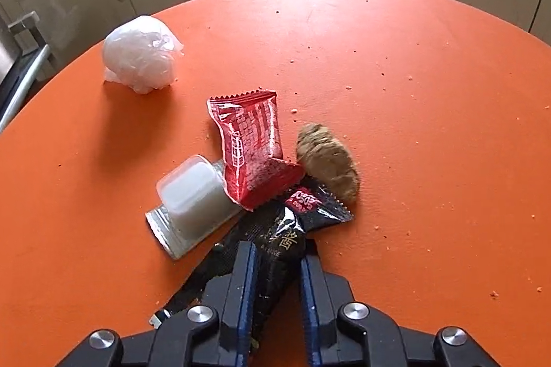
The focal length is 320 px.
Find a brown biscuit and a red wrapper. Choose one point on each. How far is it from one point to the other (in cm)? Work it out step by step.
Brown biscuit: pixel (328, 160), depth ≈ 13.9 cm
Red wrapper: pixel (252, 147), depth ≈ 15.5 cm
Difference across the image ≈ 3.5 cm
Depth difference = 15.5 - 13.9 = 1.6 cm
Distance = √(difference across the image² + depth difference²) = √(3.5² + 1.6²) = 3.8 cm
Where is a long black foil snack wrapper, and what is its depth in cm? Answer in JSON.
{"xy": [264, 268], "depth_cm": 11.5}
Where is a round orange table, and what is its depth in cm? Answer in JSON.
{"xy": [491, 163], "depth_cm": 14.3}
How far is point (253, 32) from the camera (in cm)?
22.6
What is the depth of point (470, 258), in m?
0.12
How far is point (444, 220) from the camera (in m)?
0.13
